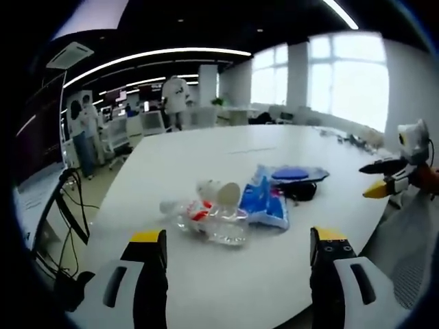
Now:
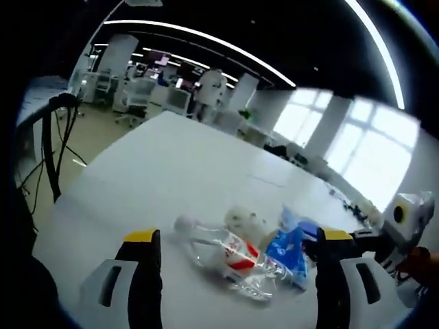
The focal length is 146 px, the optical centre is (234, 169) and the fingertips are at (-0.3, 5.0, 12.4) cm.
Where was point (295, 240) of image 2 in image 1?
[265, 188]
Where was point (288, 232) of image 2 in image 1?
[259, 184]
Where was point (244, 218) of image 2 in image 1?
[204, 186]
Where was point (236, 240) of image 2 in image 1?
[195, 202]
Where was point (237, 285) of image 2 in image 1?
[213, 236]
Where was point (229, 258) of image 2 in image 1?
[190, 214]
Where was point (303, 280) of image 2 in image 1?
[276, 220]
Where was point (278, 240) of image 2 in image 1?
[252, 193]
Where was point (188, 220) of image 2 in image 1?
[168, 202]
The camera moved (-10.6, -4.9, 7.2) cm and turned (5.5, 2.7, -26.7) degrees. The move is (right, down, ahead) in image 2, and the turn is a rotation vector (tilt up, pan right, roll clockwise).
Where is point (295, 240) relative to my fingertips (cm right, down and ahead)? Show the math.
In image 1: (265, 188)
Lens distortion: too large to triangulate
Depth ≈ 25.9 cm
Right of the camera ≈ 12.8 cm
Down from the camera ≈ 14.8 cm
Offset = (right, down, depth) - fingertips = (12.8, 14.8, 25.9) - (-0.3, 5.0, 12.4) = (13.1, 9.8, 13.5) cm
Between the fingers? no
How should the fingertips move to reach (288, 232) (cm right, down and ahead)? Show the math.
In image 1: (259, 184)
Lens distortion: too large to triangulate
Depth ≈ 29.4 cm
Right of the camera ≈ 12.3 cm
Down from the camera ≈ 14.4 cm
Offset = (right, down, depth) - fingertips = (12.3, 14.4, 29.4) - (-0.3, 5.0, 12.4) = (12.6, 9.4, 17.0) cm
Between the fingers? no
